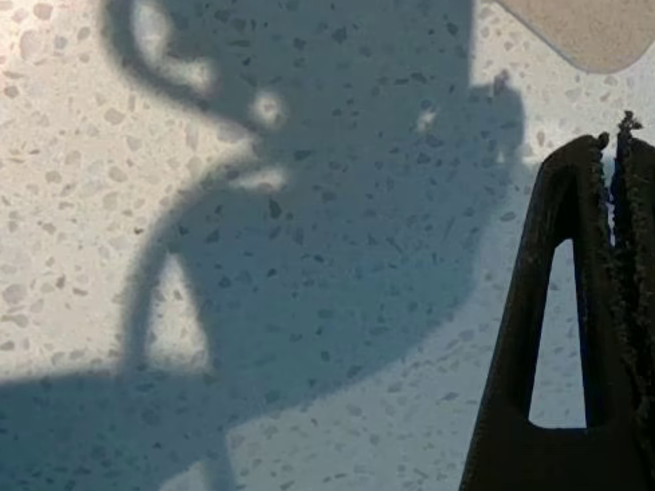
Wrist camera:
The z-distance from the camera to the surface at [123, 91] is 203 mm.
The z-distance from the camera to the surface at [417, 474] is 264 mm.
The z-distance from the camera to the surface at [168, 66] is 202 mm.
